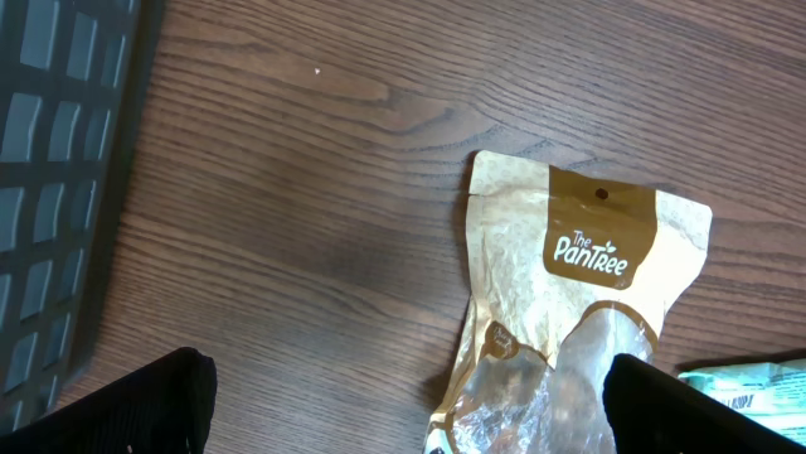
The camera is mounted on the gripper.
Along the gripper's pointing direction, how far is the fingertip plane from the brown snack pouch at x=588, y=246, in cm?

About 13.0 centimeters along the axis.

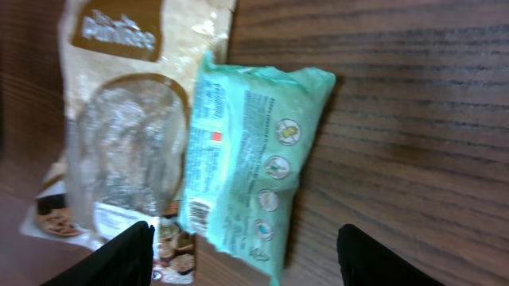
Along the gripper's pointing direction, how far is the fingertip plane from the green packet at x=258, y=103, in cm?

About 5.1 centimeters along the axis.

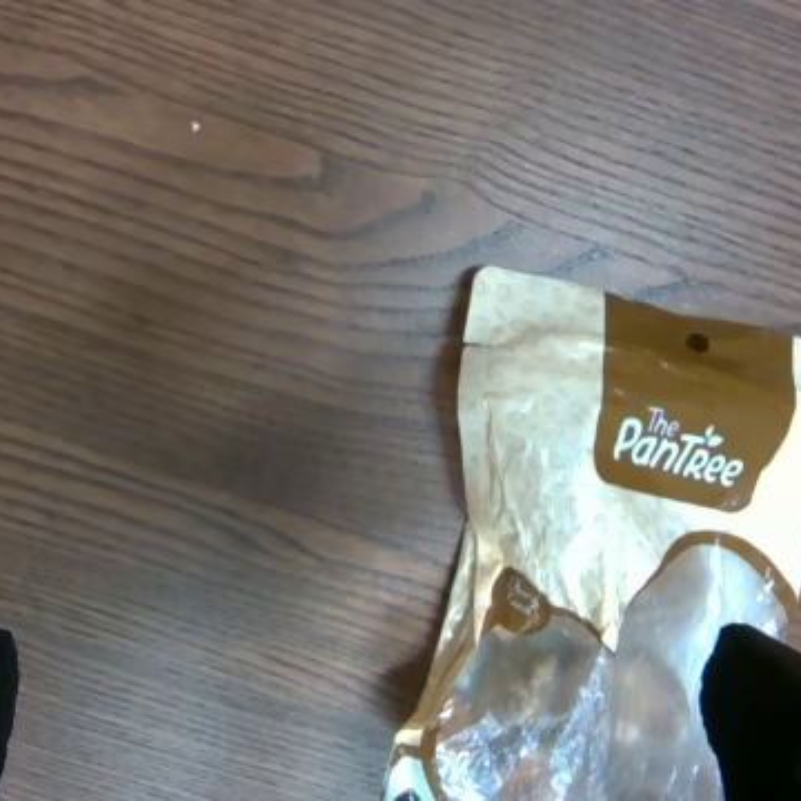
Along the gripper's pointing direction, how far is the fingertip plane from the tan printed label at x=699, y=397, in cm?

About 13.6 centimeters along the axis.

